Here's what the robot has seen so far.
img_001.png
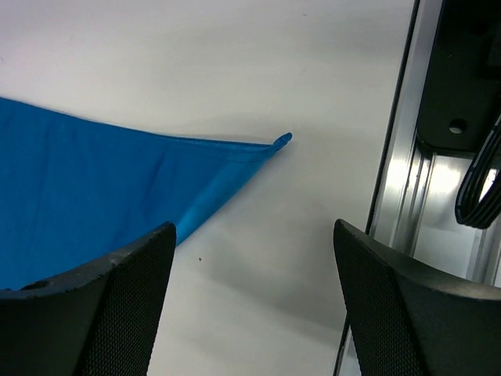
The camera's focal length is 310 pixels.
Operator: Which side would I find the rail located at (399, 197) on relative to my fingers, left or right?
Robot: right
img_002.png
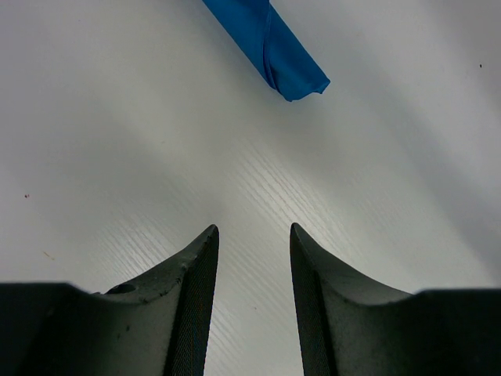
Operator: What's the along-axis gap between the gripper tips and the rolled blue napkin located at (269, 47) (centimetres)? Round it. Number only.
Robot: 13
